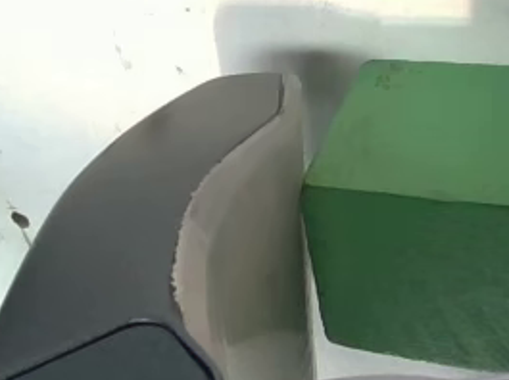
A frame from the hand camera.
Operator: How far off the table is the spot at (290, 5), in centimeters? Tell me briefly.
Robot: It's 0.0 centimetres up.
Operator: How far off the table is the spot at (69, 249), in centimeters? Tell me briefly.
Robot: It's 7.9 centimetres up.
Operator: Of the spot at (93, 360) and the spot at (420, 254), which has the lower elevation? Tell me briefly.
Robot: It's the spot at (420, 254).
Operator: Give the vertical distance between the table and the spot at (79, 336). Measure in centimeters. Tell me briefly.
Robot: Its height is 8.9 centimetres.
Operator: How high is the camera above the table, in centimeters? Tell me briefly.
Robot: The camera is at 12.6 centimetres.
